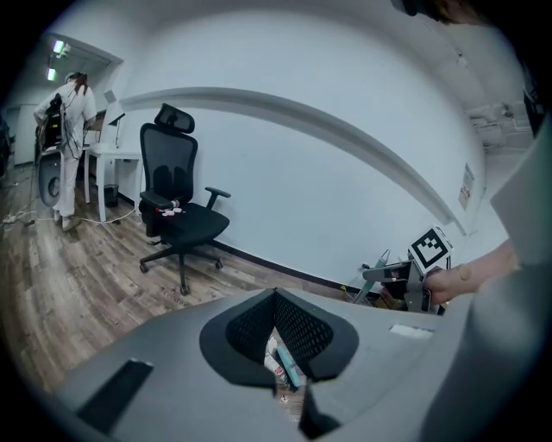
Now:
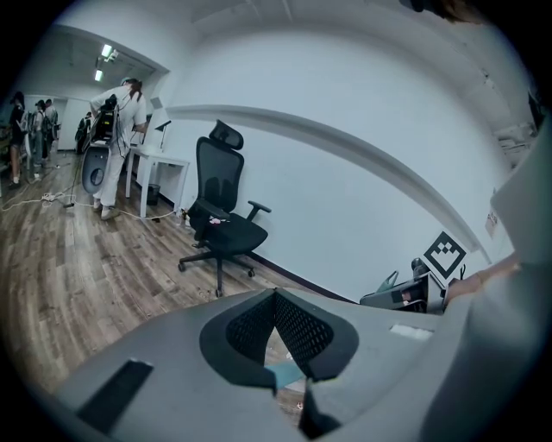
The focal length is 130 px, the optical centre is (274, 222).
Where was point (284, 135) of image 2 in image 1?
[239, 113]
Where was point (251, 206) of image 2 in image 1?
[209, 193]
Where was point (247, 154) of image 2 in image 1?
[202, 138]
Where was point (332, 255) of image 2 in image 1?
[301, 236]
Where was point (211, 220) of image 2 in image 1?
[164, 213]
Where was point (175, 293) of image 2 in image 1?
[139, 297]
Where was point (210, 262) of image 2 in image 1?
[173, 259]
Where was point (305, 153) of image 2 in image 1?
[263, 130]
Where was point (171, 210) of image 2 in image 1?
[131, 209]
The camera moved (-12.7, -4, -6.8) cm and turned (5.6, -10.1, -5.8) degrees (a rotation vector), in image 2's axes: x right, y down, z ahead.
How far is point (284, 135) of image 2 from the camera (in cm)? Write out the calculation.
In image 1: (239, 113)
Lens distortion: too large to triangulate
Estimated depth ≈ 111.4 cm
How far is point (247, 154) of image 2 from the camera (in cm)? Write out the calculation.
In image 1: (202, 138)
Lens distortion: too large to triangulate
Estimated depth ≈ 125.6 cm
